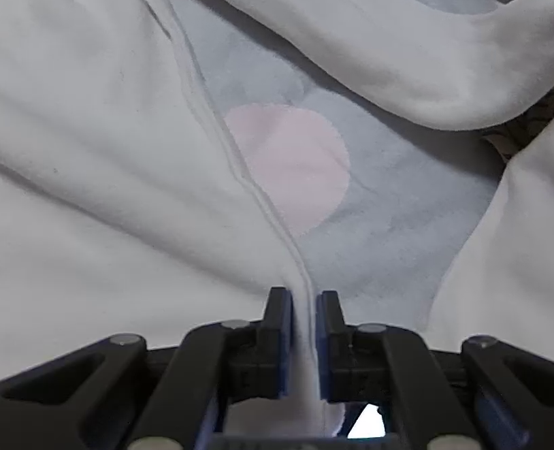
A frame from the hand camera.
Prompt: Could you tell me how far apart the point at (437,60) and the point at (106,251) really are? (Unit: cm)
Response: In the real scene, the point at (437,60) and the point at (106,251) are separated by 16.5 centimetres, point to point.

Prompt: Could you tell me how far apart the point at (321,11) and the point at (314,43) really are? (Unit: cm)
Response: In the real scene, the point at (321,11) and the point at (314,43) are separated by 1.6 centimetres, point to point.

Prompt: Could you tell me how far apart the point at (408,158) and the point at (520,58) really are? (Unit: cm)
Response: In the real scene, the point at (408,158) and the point at (520,58) are separated by 7.2 centimetres, point to point.

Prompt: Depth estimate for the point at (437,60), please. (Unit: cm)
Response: The point at (437,60) is at a depth of 21.6 centimetres.

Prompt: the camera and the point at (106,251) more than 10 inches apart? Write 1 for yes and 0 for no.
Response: 0

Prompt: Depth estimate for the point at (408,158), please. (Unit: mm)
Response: Along the camera's viewing axis, the point at (408,158) is 232 millimetres out.

